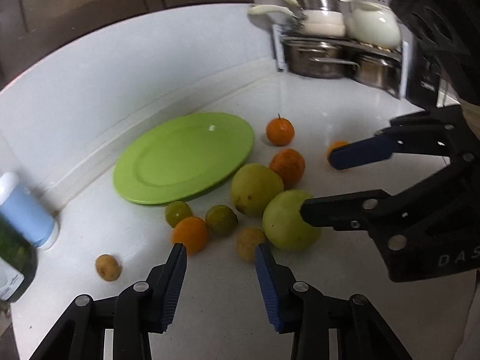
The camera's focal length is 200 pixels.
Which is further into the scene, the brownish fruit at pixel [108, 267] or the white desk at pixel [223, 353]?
the brownish fruit
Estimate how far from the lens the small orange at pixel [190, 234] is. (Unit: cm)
roughly 17.5 centimeters
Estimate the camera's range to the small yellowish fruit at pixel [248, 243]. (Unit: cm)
roughly 15.9 centimeters
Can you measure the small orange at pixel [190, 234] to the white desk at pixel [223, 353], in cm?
roughly 10.5 centimeters
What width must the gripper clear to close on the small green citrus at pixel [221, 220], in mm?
roughly 28 millimeters
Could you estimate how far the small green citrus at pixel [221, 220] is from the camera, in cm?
roughly 18.3 centimeters
